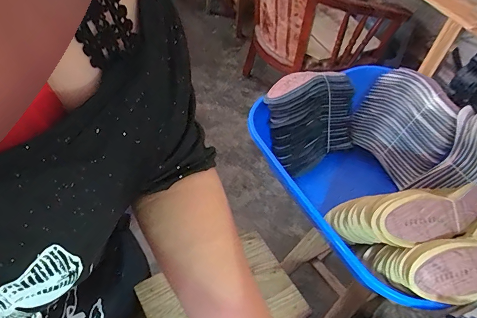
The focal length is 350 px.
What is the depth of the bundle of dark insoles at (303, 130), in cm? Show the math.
Edges: (299, 72), (299, 175)
True size ≈ 27.1 cm
Apparent size = 175 − 72 = 103 px
Distance from the camera = focal length × true size / apparent size = 350 × 27.1 / 103 = 92.1 cm
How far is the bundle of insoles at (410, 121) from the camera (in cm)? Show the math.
Edges: (369, 89), (443, 160)
True size ≈ 26.9 cm
Apparent size = √((443 − 369)² + (160 − 89)²) = 103 px
Distance from the camera = focal length × true size / apparent size = 350 × 26.9 / 103 = 91.4 cm
